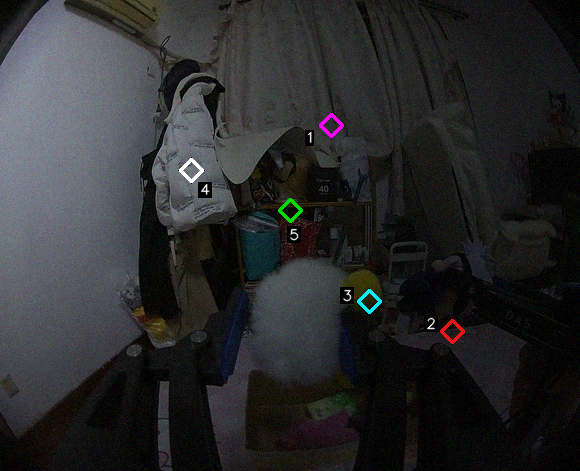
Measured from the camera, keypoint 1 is 1232mm away.
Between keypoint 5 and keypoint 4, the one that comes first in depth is keypoint 4.
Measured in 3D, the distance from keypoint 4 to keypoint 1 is 895mm.
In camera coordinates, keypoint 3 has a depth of 83mm.
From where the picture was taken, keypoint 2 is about 473mm away.
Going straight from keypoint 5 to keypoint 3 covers 1030mm.
